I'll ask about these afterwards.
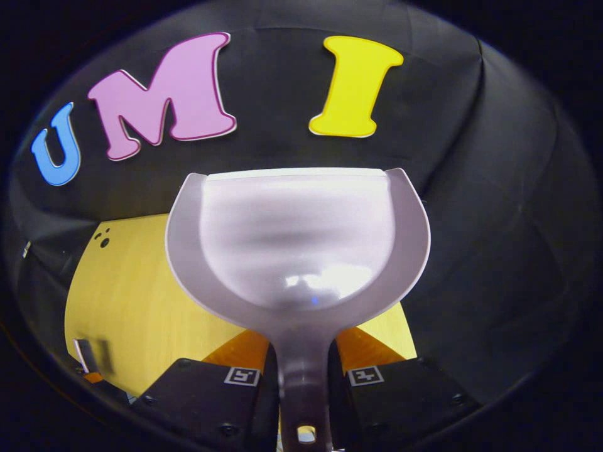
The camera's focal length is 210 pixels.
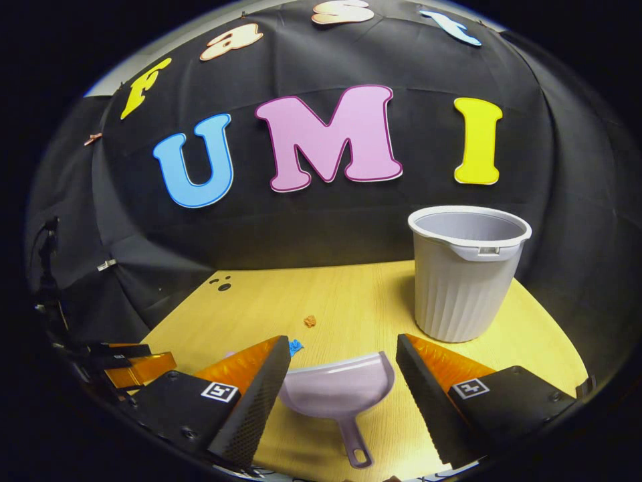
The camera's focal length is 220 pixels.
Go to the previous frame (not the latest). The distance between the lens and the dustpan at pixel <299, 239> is 162 mm.
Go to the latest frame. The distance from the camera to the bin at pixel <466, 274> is 230 mm.
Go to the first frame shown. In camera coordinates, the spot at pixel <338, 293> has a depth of 144 mm.
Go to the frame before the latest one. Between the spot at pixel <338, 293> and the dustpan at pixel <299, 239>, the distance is 58 mm.
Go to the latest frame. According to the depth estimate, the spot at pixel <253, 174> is 521 mm from the camera.
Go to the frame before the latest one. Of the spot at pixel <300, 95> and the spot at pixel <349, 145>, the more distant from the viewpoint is the spot at pixel <349, 145>.
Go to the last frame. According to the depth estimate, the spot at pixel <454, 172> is 435 mm from the camera.
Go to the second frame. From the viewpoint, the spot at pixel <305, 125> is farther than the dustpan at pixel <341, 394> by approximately 183 mm.
